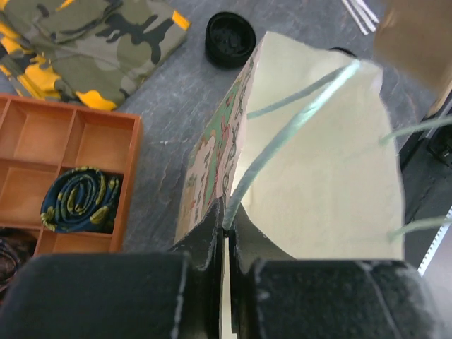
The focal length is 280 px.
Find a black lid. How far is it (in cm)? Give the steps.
Location: (229, 34)
Edges: (205, 39), (256, 39)
Span in pixels = 256 − 205 = 51 px
Physical span ≈ 9.2 cm
Depth = focal length × physical span ÷ span in pixels = 280 × 9.2 ÷ 51 = 50.5 cm
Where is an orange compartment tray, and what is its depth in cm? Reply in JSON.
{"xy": [47, 138], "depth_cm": 41.0}
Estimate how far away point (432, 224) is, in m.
0.50
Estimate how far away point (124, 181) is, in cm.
37.3
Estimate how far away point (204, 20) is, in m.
0.54
